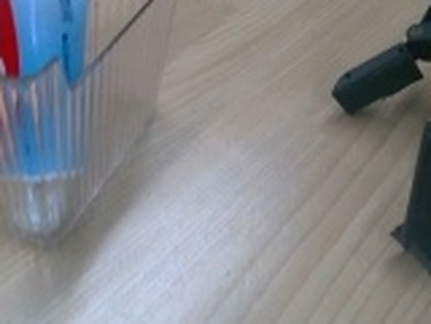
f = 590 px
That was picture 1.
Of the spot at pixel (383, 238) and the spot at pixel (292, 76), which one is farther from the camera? spot at pixel (292, 76)
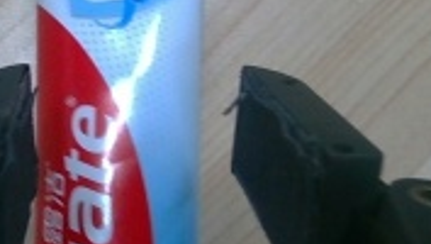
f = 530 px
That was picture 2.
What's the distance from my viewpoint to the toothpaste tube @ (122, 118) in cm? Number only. 12.3
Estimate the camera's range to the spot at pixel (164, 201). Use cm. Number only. 11.8
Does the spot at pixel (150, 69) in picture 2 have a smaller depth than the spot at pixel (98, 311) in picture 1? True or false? True.
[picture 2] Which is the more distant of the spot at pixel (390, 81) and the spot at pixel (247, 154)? spot at pixel (390, 81)
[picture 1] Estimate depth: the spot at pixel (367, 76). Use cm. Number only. 29.5
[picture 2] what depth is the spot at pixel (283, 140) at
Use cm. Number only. 9.3
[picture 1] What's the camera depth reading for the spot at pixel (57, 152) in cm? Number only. 20.0
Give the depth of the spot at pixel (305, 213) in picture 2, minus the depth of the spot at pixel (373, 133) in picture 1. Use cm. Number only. -22.4
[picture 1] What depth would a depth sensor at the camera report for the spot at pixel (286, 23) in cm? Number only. 35.5
